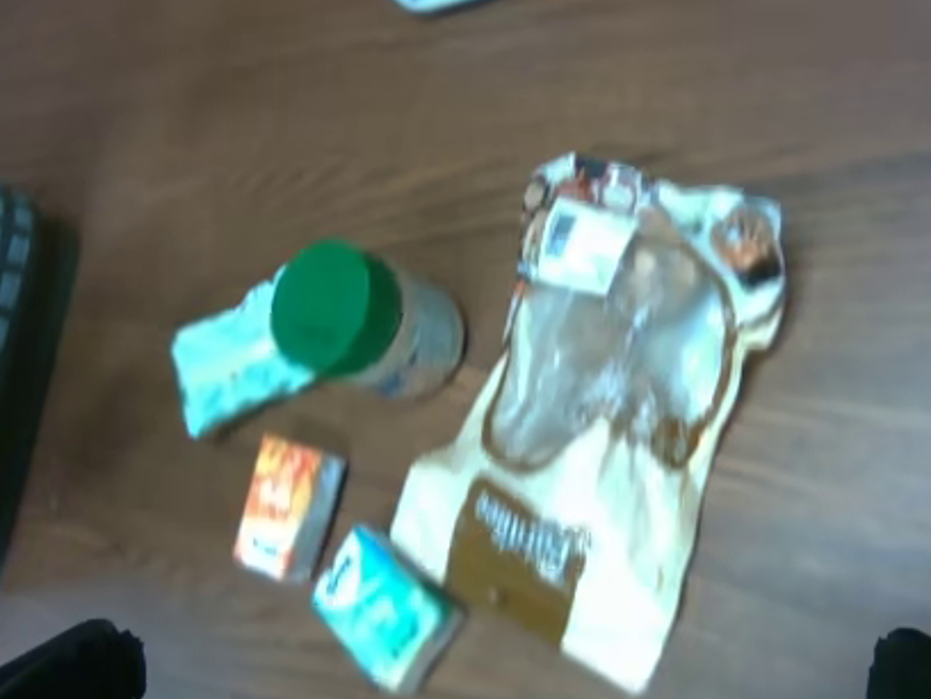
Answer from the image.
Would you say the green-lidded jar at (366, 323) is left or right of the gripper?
left

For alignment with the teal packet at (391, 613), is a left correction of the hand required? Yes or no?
yes

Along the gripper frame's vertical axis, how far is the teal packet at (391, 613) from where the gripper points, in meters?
down 0.186 meters

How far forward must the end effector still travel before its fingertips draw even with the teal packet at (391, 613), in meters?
about 0.222 meters

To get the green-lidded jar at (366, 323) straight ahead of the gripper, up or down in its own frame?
down

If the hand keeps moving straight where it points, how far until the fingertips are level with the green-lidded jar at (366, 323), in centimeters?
about 25.4 centimeters

